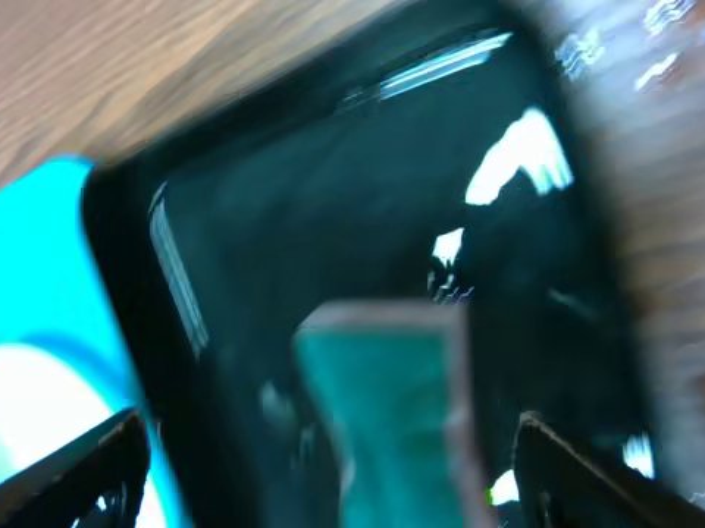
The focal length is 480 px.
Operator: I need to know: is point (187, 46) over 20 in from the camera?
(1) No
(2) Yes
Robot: (1)
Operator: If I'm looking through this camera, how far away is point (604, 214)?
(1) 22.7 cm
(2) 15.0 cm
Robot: (2)
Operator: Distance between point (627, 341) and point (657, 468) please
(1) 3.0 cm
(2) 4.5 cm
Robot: (2)
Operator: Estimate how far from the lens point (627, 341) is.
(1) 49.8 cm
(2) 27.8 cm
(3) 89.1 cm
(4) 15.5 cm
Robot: (4)
